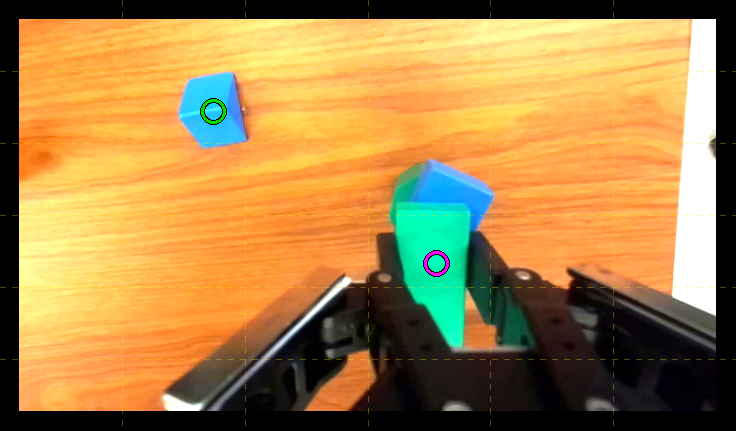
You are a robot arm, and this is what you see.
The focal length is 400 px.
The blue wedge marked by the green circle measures 3.4 cm across.
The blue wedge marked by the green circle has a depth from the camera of 22.1 cm.
